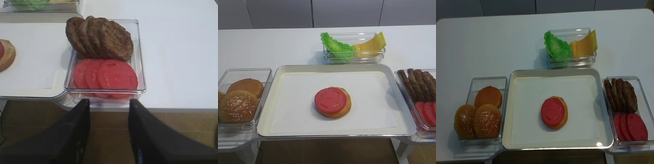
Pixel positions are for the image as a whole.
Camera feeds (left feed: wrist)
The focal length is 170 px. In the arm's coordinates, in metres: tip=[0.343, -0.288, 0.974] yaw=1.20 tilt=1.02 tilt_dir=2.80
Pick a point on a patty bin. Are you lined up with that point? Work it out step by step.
Patty bin: at (140, 65)
Where the gripper would land if lowered vertically: (113, 157)
Error right in the image ≈ 0.061 m
Error up in the image ≈ 0.183 m
Image right, in the arm's axes = (cos(yaw), sin(yaw)) = (cos(1.20), sin(1.20)) = (0.362, 0.932)
Image up, in the arm's axes = (-sin(yaw), cos(yaw)) = (-0.932, 0.362)
Move = error right · image right + error up · image up = 0.061 · (0.362, 0.932) + 0.183 · (-0.932, 0.362) = (-0.148, 0.123) m
Target = tip + move = (0.343, -0.288) + (-0.148, 0.123) = (0.195, -0.165) m
Distance to move = √((-0.148)² + 0.123²) = 0.192 m
Lined up (within 0.02 m)? 0.192 ≥ 0.02, so no
